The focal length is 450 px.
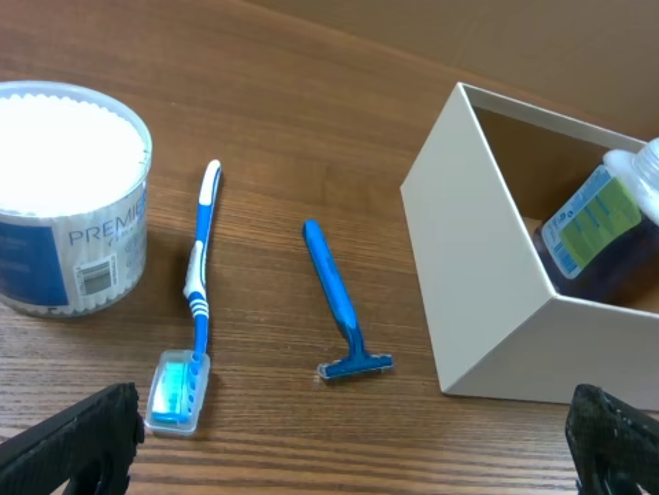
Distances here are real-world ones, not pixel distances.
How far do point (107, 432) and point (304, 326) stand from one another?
18.1 cm

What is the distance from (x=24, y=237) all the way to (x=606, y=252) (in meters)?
0.345

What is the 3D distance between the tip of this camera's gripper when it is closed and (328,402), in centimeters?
15.1

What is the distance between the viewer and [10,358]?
0.210 m

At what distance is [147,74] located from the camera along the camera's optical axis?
0.382 metres

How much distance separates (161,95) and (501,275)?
300 mm

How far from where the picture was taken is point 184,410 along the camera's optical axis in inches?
8.11

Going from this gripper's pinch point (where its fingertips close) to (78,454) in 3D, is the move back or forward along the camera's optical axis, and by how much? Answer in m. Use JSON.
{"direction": "back", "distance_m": 0.017}

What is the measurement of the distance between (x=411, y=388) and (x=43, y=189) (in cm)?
20.7

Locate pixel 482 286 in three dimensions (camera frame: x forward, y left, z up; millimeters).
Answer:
(237, -83, -21)

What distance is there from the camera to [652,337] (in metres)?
0.214

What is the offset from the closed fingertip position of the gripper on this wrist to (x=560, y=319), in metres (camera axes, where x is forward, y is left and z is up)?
(0.102, -0.101, 0.001)

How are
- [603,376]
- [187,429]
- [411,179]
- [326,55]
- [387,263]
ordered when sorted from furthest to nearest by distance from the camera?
1. [326,55]
2. [411,179]
3. [387,263]
4. [603,376]
5. [187,429]

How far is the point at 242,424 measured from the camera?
21.9cm

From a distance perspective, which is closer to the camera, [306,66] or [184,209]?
[184,209]

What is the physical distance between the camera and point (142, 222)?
0.722 feet

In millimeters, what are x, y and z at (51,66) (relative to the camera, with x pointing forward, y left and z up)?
(352, 213, 139)

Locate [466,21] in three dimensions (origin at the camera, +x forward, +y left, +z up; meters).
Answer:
(0.555, -0.174, 0.287)

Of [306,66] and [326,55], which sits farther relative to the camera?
[326,55]

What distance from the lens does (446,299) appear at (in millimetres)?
273

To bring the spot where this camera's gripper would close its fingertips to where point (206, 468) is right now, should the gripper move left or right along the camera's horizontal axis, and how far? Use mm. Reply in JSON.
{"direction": "left", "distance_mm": 60}

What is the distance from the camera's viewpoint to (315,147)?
0.384 metres

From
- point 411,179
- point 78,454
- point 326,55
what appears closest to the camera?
point 78,454

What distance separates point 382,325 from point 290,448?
3.78 inches

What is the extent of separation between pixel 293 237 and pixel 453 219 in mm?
108

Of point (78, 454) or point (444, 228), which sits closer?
point (78, 454)

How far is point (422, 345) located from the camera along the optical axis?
0.280 meters
